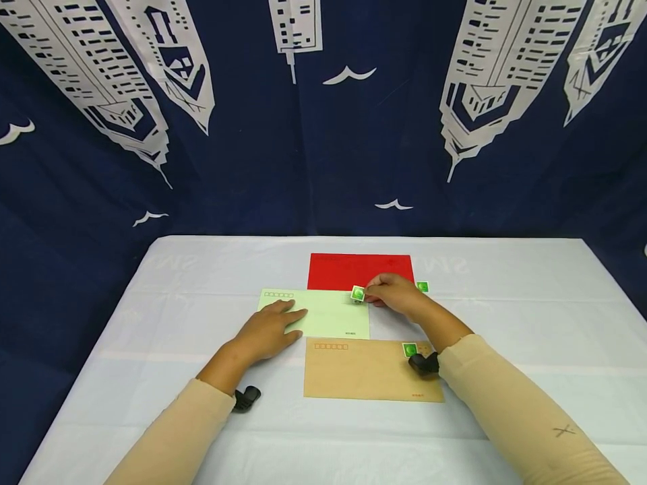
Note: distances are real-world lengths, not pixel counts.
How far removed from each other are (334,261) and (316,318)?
15.6 centimetres

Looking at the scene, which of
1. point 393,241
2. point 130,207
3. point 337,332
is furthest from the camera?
point 393,241

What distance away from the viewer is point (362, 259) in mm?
717

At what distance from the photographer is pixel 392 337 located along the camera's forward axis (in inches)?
23.02

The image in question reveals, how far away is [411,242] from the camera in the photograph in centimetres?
76.7

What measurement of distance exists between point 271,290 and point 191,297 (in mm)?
166

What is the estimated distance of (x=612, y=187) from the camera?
2.072 ft

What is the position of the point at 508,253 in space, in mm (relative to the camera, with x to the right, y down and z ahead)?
(405, 27, 727)

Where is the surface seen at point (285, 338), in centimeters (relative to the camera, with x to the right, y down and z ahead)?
(-6.4, 17.7, 52.5)

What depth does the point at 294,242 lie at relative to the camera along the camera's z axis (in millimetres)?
760

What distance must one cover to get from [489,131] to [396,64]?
0.194 meters

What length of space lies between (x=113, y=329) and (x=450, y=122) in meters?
0.740

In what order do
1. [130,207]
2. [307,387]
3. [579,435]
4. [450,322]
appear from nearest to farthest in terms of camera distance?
1. [579,435]
2. [450,322]
3. [307,387]
4. [130,207]

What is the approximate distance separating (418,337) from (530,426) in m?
0.237

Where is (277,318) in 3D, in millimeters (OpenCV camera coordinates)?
(-77, 143, 539)

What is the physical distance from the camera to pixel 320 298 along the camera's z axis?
65.1 cm

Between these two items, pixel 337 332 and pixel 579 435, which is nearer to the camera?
pixel 579 435

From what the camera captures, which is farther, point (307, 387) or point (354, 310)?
point (354, 310)

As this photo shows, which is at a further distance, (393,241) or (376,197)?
(393,241)

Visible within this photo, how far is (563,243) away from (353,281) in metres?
0.486

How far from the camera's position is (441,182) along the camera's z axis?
646 mm

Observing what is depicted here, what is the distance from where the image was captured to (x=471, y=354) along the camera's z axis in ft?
1.405

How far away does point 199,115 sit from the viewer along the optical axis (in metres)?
0.488
